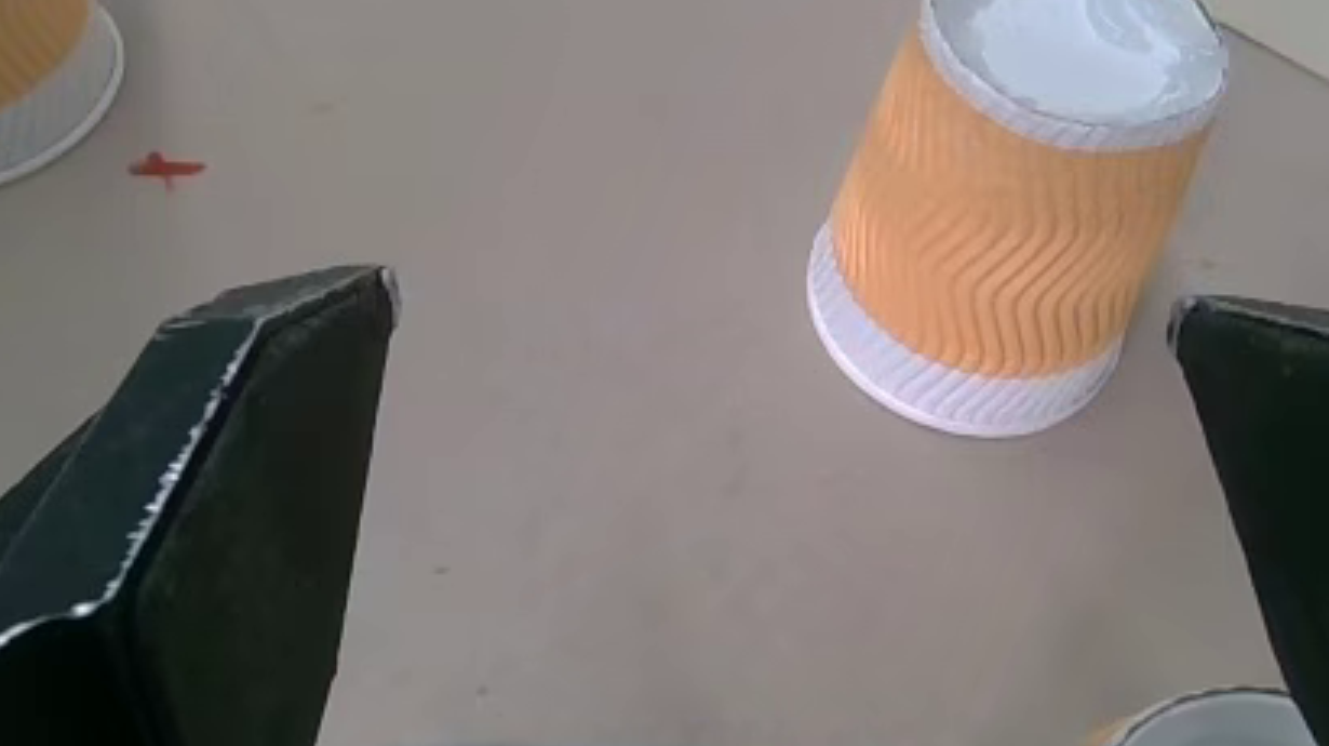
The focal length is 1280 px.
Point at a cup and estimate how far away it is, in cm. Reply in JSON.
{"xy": [987, 248], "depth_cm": 23.8}
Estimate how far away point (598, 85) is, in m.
0.327
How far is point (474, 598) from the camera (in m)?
0.242
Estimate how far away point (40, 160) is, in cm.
29.3
